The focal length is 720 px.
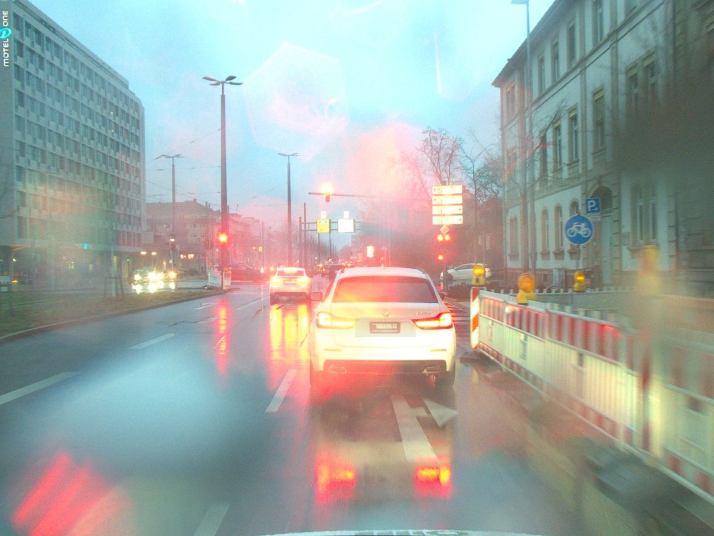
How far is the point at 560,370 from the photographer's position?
7.42 m

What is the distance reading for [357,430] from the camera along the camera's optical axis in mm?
7911

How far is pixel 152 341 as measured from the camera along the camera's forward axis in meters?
14.3

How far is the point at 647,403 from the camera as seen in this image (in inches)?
203

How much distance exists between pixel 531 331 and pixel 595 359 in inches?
86.9

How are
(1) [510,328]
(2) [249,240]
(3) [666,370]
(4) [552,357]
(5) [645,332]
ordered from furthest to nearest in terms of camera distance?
(2) [249,240], (1) [510,328], (4) [552,357], (5) [645,332], (3) [666,370]

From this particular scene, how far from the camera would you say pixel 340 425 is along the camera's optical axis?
786 centimetres

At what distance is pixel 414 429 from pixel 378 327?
112 cm

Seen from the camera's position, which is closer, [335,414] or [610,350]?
[610,350]

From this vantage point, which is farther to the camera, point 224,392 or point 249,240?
point 249,240

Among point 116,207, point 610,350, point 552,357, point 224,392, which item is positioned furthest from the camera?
point 116,207

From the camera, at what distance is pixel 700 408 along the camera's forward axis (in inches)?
180

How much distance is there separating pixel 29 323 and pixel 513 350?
1299cm

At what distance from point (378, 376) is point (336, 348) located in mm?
559

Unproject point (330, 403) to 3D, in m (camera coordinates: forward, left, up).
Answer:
(7.85, 0.29, -1.40)

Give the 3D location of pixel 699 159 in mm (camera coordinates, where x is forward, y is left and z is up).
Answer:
(19599, -9412, 2853)

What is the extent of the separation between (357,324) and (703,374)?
4.16 m

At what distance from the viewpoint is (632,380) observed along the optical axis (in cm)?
534

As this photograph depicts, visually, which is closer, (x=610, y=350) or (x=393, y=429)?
(x=610, y=350)

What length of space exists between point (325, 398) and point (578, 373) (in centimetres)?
269

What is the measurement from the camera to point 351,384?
7927 millimetres

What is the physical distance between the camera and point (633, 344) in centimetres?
554

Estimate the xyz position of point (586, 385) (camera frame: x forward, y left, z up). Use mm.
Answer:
(6632, -2127, -1035)
